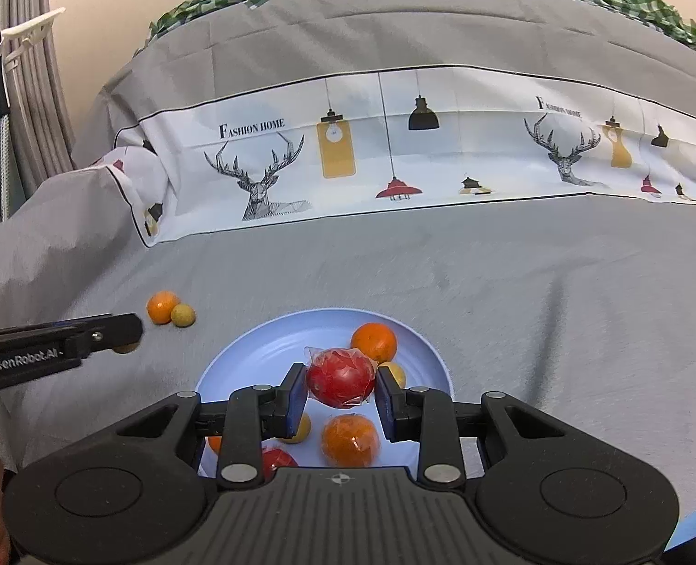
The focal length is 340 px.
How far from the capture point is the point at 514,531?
38 mm

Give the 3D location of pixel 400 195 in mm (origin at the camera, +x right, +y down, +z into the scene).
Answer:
(91, -151, 584)

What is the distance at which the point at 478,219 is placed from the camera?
0.485 meters

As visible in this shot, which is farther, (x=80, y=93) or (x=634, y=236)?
(x=80, y=93)

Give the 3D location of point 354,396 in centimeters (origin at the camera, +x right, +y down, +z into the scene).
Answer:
(0.3, 4.6, 13.4)

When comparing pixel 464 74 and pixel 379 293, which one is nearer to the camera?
pixel 379 293

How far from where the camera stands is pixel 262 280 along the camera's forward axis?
0.424 meters

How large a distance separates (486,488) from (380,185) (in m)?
0.601

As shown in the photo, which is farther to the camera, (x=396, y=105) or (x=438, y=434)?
(x=396, y=105)

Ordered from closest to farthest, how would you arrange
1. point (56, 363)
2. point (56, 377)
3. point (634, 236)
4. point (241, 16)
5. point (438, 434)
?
1. point (438, 434)
2. point (56, 363)
3. point (56, 377)
4. point (634, 236)
5. point (241, 16)

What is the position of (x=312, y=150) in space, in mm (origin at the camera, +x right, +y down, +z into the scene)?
(-67, -249, 620)

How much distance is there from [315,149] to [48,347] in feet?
1.933

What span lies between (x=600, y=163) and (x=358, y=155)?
1.709 feet

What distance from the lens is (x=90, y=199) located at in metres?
0.411

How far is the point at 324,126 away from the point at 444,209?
0.904 ft

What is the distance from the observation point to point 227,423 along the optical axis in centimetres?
7.5

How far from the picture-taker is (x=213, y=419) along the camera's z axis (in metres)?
0.084

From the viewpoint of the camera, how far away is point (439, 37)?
1.682 feet

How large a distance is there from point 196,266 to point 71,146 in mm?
846

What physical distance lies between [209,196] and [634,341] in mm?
709

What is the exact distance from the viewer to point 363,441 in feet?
0.656

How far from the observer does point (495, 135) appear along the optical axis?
57.6cm

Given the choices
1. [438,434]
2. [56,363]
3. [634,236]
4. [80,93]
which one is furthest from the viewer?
[80,93]
